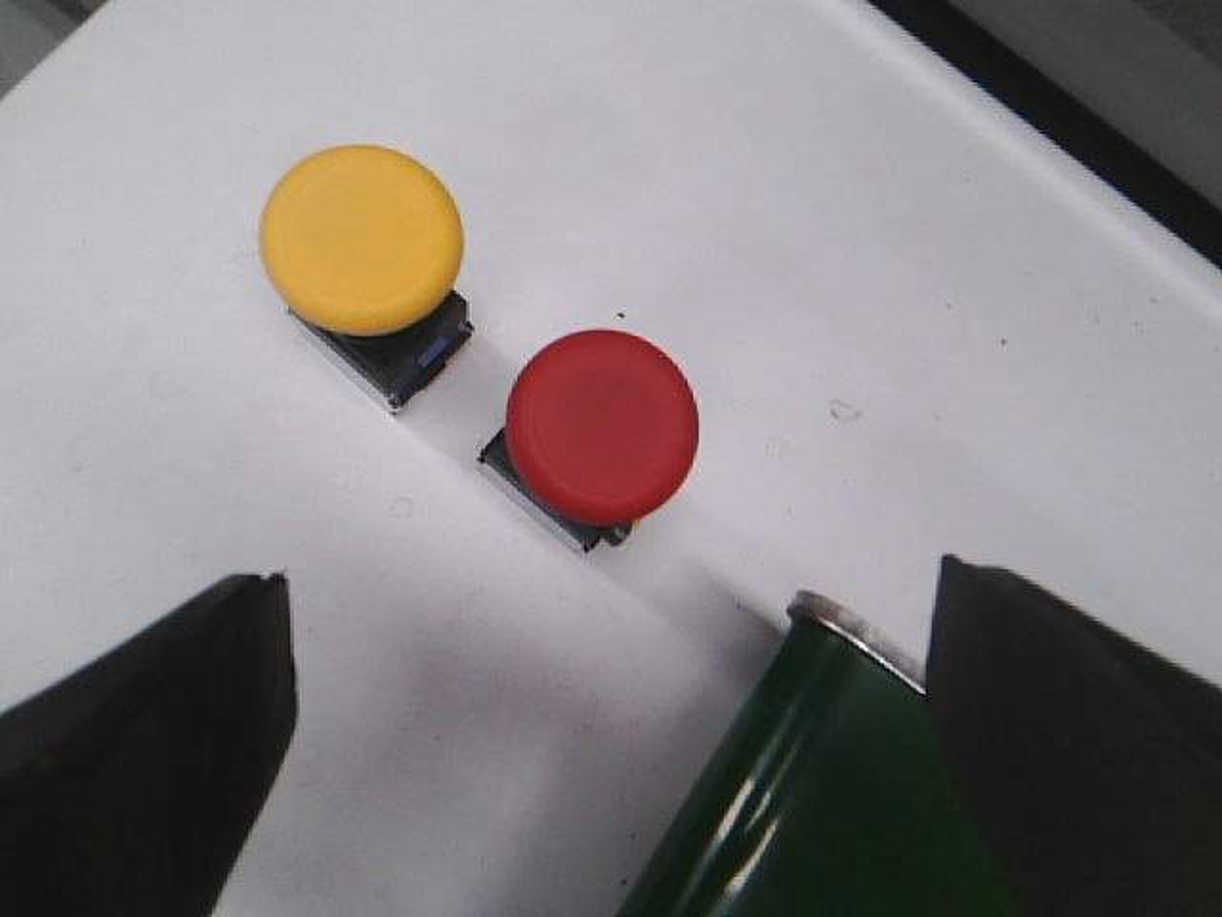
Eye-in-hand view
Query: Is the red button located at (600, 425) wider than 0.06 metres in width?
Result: Nope
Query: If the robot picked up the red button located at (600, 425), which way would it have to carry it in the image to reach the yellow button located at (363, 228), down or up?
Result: Up
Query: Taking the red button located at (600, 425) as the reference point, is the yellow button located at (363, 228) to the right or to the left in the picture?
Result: Left
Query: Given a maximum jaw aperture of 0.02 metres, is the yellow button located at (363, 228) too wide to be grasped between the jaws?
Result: Yep
